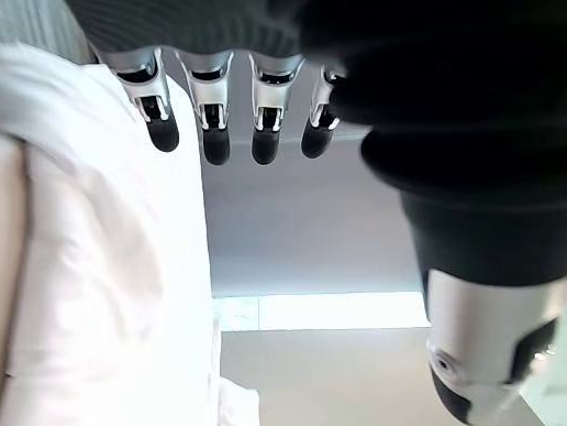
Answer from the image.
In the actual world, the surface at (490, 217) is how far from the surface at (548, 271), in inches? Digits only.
0.8

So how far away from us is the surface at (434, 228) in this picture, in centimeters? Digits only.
8.0

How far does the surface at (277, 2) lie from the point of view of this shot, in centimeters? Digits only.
6.3

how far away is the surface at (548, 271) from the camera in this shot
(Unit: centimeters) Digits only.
7.8

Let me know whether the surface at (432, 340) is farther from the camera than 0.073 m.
yes

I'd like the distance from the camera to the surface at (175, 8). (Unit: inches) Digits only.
2.7

